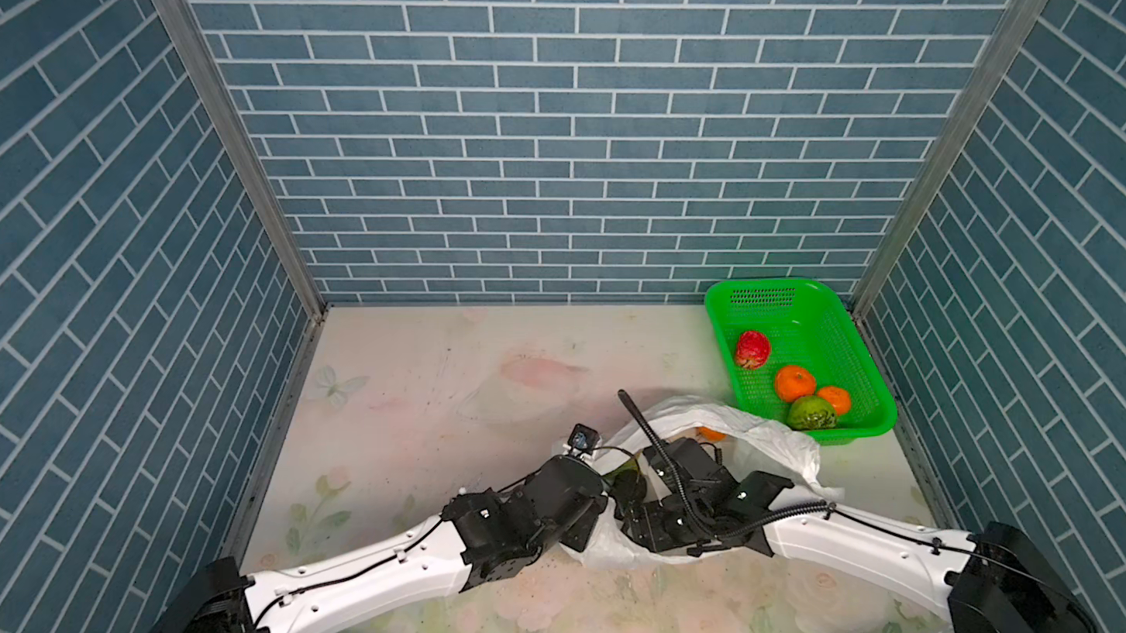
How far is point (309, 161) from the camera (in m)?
1.021
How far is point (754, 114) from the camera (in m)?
0.949
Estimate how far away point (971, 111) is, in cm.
93.1
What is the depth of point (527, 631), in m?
0.818
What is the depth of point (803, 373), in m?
1.058
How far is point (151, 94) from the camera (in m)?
0.800
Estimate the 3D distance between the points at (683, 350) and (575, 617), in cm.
58.1
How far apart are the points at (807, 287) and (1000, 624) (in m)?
0.828
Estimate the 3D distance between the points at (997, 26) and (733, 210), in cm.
45.6
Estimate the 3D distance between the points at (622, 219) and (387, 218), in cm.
45.7
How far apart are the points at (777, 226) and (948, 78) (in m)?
0.344
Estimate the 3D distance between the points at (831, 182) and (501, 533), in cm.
88.8
